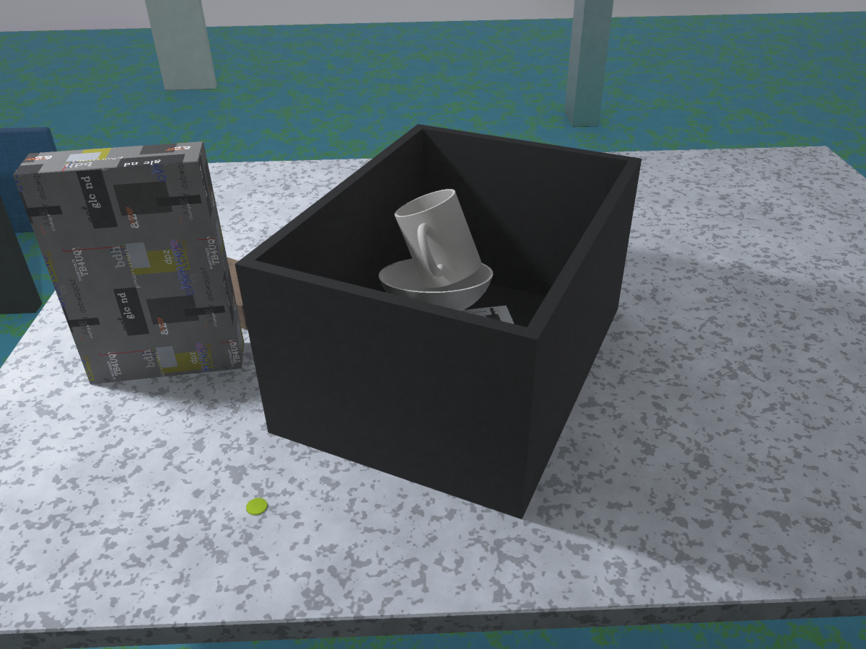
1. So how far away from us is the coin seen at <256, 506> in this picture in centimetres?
73.9 centimeters
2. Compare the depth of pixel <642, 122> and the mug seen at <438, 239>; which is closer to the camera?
the mug seen at <438, 239>
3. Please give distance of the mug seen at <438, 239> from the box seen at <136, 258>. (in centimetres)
33.6 centimeters
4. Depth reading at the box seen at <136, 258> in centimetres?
81.4 centimeters
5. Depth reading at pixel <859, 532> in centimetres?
70.5 centimeters
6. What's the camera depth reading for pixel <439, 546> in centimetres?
69.9 centimeters
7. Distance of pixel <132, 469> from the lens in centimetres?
78.6 centimeters
